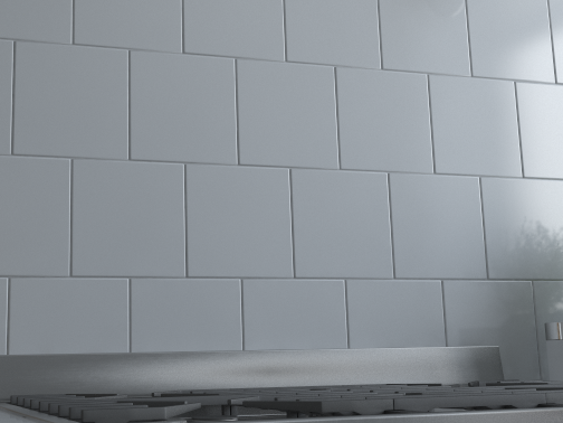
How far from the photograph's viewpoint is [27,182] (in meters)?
1.35

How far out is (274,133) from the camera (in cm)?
150

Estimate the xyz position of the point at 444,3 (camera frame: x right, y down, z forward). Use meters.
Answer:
(0.27, -0.35, 1.66)

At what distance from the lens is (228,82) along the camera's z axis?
1488 millimetres

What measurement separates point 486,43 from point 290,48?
1.18 feet

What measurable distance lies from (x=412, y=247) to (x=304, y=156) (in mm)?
225

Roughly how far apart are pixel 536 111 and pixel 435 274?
0.35 metres

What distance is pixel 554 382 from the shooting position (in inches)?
55.0

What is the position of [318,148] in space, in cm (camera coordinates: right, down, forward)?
(6, -10, 153)

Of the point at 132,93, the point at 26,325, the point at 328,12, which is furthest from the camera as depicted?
the point at 328,12

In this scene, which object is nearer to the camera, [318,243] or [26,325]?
[26,325]

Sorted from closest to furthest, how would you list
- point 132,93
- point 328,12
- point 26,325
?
point 26,325 < point 132,93 < point 328,12

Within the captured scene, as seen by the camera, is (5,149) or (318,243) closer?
(5,149)

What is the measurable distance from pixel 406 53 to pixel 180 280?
536 mm

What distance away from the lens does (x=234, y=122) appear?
58.3 inches

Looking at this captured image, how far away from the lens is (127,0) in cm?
144

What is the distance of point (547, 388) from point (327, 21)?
0.69 m

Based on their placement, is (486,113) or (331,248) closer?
(331,248)

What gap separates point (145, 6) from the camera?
1.45m

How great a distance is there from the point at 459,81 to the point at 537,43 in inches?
7.1

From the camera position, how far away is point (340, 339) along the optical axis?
1497 mm

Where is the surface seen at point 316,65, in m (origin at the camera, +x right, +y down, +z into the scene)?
(0.06, -0.23, 1.55)

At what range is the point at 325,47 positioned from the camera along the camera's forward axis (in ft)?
5.12
